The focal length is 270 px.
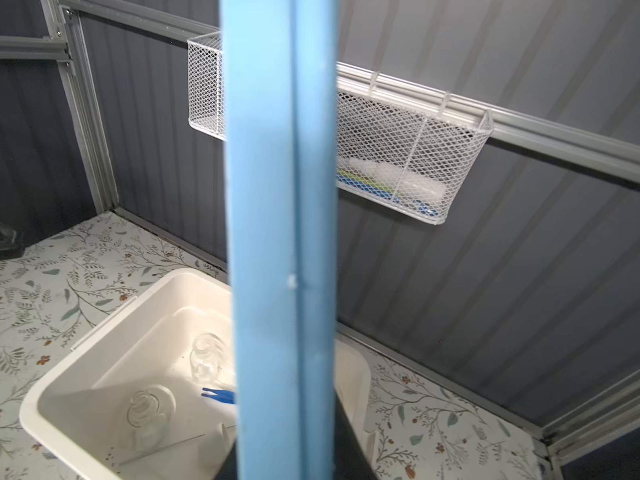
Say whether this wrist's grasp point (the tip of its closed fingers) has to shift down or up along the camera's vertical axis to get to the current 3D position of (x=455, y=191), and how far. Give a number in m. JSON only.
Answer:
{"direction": "up", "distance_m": 0.101}

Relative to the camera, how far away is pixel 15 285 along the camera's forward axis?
0.488 meters

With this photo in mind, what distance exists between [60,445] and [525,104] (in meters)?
0.603

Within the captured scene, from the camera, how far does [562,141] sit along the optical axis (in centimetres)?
34.9

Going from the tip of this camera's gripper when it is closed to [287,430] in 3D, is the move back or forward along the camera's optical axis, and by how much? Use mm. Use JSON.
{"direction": "back", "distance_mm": 45}

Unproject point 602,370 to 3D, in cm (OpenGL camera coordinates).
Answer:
(45.5, -19.7, -48.5)

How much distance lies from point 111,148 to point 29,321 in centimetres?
43.4

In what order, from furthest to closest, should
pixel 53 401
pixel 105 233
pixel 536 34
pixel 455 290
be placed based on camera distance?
pixel 105 233
pixel 455 290
pixel 536 34
pixel 53 401

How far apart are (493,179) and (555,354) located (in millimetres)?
318

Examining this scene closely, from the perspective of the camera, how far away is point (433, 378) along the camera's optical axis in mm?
589

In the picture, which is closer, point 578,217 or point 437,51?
point 437,51

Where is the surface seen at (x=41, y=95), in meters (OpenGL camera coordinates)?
(-0.612, 0.297, -0.529)

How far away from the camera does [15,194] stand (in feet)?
1.807

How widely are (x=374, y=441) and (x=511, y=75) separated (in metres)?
0.532

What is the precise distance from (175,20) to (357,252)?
1.677 ft

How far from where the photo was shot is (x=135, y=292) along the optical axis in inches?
21.60

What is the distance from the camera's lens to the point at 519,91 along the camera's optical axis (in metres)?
0.350

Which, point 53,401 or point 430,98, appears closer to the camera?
point 53,401

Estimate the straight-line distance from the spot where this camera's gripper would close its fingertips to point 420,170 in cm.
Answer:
32.7

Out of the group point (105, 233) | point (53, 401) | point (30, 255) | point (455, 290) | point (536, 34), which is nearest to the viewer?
point (53, 401)

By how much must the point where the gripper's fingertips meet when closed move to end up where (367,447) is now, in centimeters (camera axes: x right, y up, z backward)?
(8.3, -26.3, -35.3)

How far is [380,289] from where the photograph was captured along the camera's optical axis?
0.570 metres

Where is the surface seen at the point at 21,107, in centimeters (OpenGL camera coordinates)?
(-63.0, 26.1, -50.5)

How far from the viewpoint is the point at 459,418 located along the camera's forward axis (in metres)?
0.533

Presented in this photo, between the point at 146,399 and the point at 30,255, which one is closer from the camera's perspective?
the point at 146,399

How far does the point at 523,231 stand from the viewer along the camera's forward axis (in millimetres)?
426

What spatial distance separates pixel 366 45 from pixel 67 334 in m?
0.673
